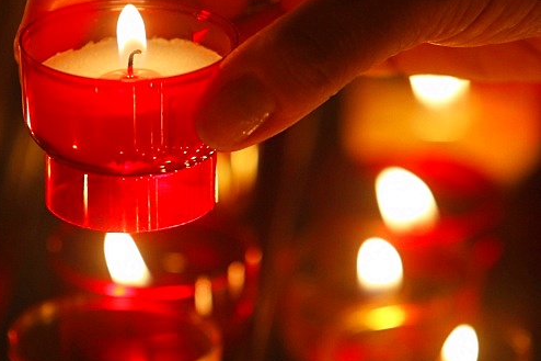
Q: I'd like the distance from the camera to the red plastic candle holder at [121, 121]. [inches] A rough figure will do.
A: 23 in.
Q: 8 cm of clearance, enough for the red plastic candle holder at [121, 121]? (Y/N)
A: Y.
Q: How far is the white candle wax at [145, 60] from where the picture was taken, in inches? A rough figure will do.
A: 25 in.
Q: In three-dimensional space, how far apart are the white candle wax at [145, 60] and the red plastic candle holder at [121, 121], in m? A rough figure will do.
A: 0.05 m.
